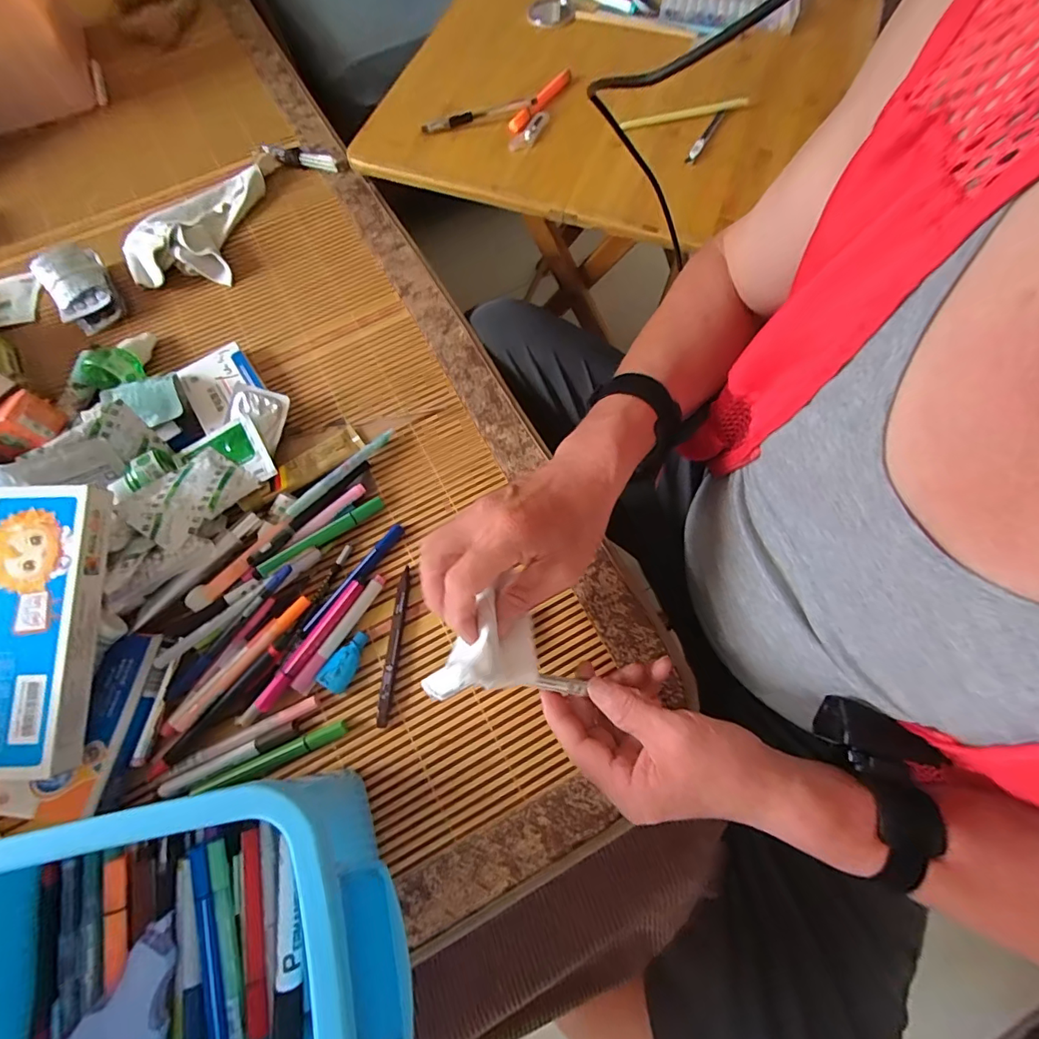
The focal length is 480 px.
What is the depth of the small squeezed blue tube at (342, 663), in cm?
40.8
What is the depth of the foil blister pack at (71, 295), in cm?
55.7
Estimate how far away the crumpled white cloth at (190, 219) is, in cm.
59.6
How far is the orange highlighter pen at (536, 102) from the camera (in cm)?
62.0
